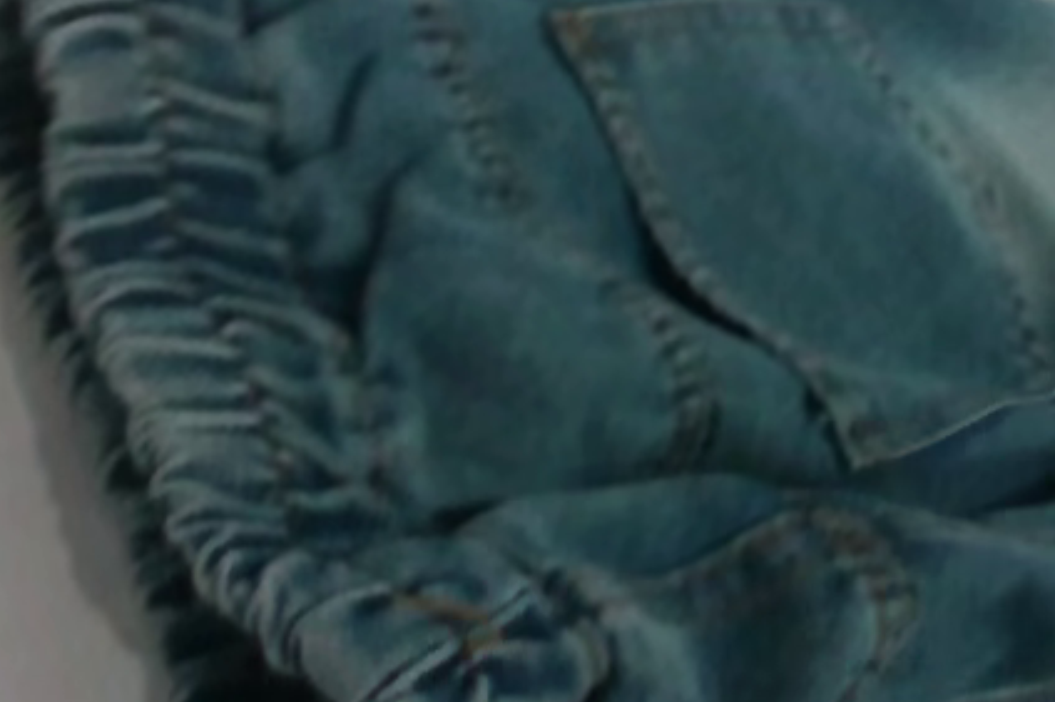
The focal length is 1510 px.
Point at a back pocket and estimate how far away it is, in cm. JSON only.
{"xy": [802, 195], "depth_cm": 34.1}
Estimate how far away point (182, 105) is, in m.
0.232
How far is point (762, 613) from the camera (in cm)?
23.1
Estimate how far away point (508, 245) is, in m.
0.255
